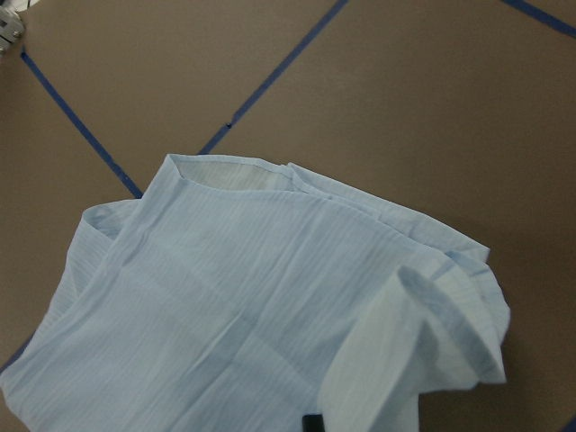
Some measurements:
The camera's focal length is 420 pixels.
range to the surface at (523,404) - 12.0 inches.
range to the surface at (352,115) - 16.1 inches.
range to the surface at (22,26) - 23.5 inches.
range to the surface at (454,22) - 15.7 inches.
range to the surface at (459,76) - 15.1 inches.
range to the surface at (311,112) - 16.7 inches.
